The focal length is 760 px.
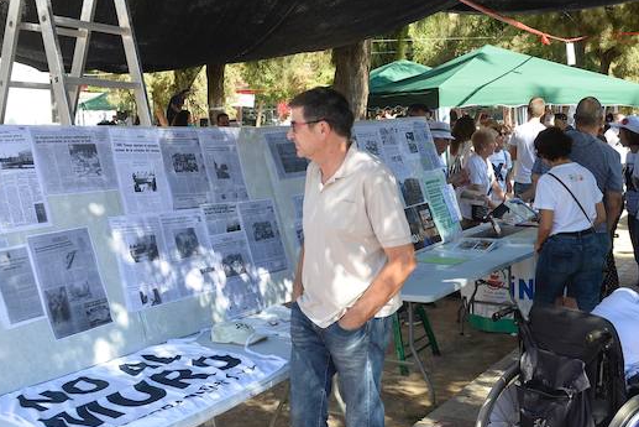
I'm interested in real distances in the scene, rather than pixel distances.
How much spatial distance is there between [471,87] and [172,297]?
24.0ft

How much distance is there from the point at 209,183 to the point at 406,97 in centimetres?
705

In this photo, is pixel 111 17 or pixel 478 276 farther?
pixel 111 17

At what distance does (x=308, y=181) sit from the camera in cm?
270

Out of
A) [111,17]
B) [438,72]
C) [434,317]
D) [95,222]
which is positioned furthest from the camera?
[438,72]

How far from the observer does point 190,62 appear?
633cm

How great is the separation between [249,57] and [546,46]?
19057 millimetres

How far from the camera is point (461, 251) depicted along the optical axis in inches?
191

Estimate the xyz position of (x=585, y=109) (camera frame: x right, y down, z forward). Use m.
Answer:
(1.84, -0.72, 5.04)

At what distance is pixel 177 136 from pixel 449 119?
1235 centimetres

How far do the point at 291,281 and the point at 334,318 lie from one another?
1.41 metres

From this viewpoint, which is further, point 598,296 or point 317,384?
point 598,296

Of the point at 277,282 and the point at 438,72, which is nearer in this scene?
the point at 277,282

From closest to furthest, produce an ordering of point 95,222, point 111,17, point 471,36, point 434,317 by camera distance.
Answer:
1. point 95,222
2. point 111,17
3. point 434,317
4. point 471,36

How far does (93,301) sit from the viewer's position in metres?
3.12

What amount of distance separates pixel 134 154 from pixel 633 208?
11.3 ft

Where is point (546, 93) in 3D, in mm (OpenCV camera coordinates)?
(3157, -1665, 10168)

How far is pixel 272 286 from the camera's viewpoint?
12.8ft

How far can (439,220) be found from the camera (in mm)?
5224

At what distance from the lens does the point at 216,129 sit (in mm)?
3890

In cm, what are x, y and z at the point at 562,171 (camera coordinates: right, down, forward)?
(135, -23, 408)

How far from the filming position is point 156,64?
6501mm

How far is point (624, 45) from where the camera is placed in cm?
2033
